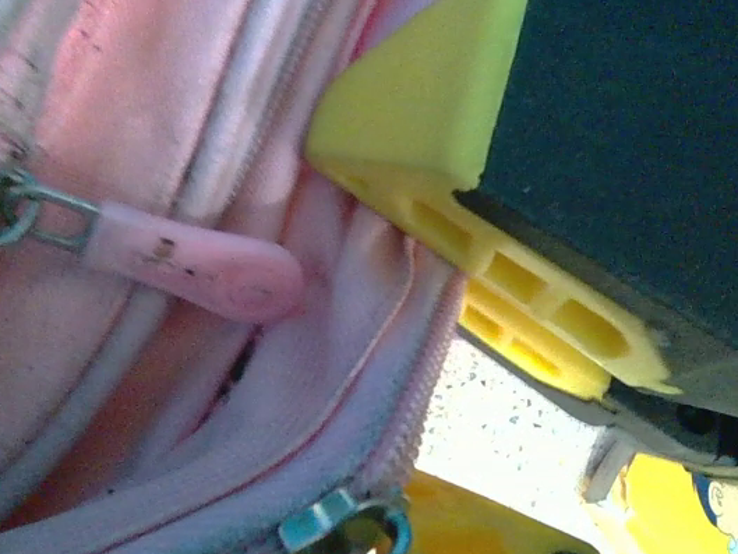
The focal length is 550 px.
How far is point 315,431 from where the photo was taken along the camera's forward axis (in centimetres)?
7.6

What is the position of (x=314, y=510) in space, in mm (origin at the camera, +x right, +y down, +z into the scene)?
(-6, 28, 63)

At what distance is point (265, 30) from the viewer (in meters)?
0.097

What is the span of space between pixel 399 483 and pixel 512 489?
0.157m

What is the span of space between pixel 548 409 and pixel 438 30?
0.186m

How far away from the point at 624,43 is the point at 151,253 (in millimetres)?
72

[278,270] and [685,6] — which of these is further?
[278,270]

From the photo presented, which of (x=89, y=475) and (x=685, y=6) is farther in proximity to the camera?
(x=89, y=475)

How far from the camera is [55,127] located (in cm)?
8.6

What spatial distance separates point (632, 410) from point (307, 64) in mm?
83

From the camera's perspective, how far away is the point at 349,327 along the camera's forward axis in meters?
0.086

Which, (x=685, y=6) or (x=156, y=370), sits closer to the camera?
(x=685, y=6)

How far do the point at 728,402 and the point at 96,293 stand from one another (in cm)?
9.5

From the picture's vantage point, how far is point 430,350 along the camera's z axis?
0.084 m

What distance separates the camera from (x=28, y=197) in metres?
0.084

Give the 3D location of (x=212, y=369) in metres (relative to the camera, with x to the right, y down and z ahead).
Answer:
(-0.028, 0.016, 0.096)

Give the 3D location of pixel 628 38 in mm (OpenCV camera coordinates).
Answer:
(29, -27, 62)

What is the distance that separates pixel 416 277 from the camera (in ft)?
0.290

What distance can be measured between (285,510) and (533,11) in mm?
65

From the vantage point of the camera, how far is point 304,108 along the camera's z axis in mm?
102

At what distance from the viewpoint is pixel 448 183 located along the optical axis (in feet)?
0.203
